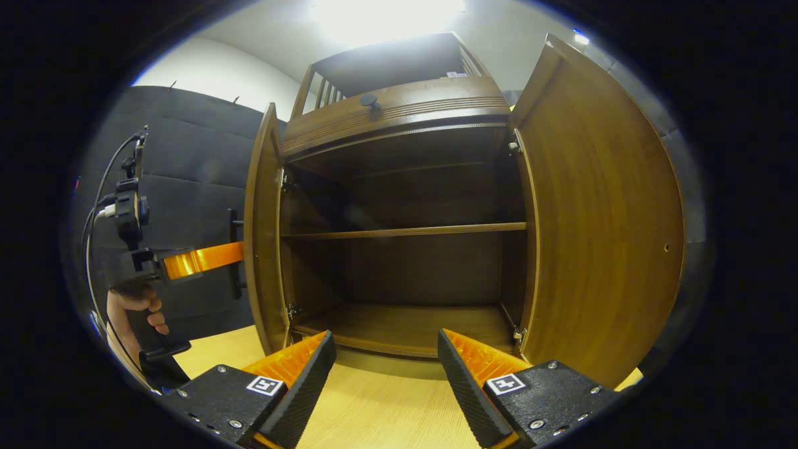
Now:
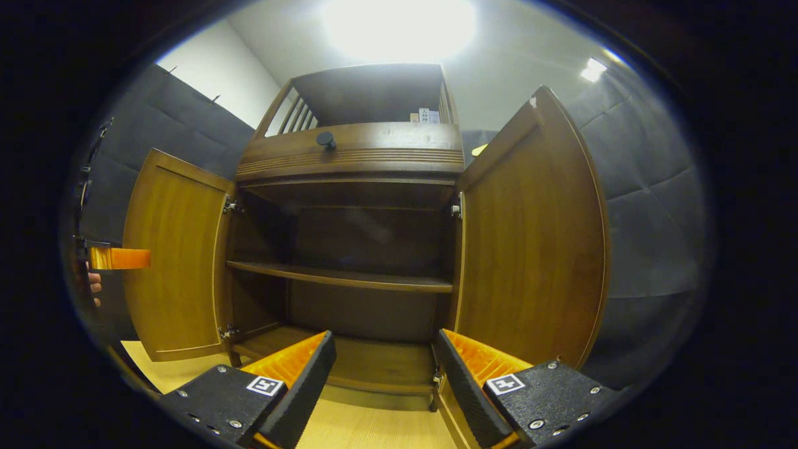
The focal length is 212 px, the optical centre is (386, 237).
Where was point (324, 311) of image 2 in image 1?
[385, 279]
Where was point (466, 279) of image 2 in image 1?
[541, 212]
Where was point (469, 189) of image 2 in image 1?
[523, 123]
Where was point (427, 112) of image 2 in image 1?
[456, 75]
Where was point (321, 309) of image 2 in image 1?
[382, 278]
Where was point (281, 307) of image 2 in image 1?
[344, 281]
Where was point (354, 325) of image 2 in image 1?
[420, 291]
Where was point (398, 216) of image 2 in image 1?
[451, 174]
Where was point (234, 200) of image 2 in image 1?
[284, 175]
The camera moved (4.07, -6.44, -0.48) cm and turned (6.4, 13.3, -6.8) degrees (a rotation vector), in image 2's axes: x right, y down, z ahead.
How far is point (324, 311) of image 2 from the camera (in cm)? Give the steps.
In image 1: (385, 279)
Lens distortion: too large to triangulate
Depth ≈ 76.3 cm
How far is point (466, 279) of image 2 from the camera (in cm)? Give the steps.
In image 1: (541, 212)
Lens distortion: too large to triangulate
Depth ≈ 30.9 cm
